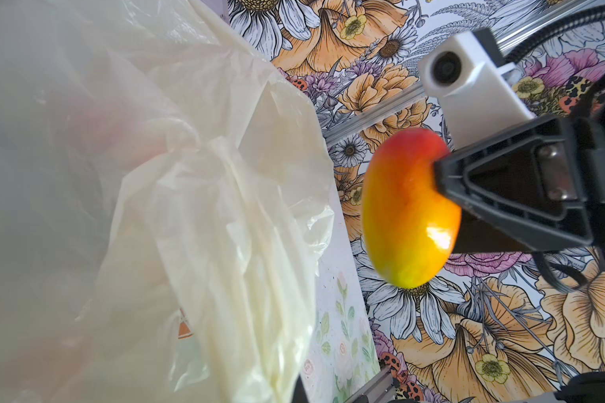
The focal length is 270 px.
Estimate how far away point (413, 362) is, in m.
0.740
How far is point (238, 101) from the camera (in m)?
0.146
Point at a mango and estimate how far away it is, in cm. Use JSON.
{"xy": [408, 211], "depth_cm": 13.1}
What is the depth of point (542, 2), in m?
0.666
